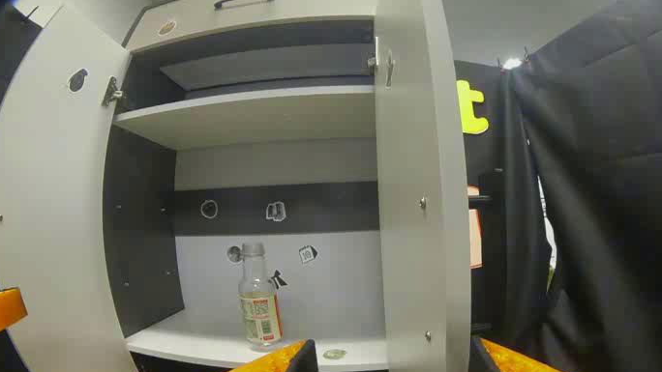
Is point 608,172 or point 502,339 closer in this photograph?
point 608,172

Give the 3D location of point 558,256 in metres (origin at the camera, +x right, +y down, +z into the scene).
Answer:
(0.752, 0.258, 0.792)

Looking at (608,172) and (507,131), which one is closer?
(608,172)

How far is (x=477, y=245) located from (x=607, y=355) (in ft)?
1.960

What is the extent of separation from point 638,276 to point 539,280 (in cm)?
41.7

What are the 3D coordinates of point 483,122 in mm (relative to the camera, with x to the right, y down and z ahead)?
(566, -291, 1045)

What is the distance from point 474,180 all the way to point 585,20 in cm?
77.3

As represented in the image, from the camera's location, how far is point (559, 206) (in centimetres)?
79.5

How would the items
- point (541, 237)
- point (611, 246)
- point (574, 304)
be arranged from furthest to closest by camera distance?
point (541, 237), point (574, 304), point (611, 246)

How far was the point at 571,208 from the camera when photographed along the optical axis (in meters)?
0.737

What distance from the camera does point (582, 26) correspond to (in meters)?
0.606

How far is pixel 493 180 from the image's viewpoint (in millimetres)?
966

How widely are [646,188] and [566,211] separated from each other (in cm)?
32.8

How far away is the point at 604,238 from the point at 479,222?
0.423m

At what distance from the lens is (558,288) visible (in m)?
0.775

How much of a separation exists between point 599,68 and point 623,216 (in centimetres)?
50.2

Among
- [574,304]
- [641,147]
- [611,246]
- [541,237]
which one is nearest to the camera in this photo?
[641,147]

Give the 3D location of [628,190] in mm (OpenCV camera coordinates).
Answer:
(736, -11, 503)

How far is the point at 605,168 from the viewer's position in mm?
589

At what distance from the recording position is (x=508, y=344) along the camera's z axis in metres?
0.788

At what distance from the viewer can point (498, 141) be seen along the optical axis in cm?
102.5

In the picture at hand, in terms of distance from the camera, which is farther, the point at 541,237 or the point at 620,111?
the point at 541,237

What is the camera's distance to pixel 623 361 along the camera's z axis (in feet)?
1.265
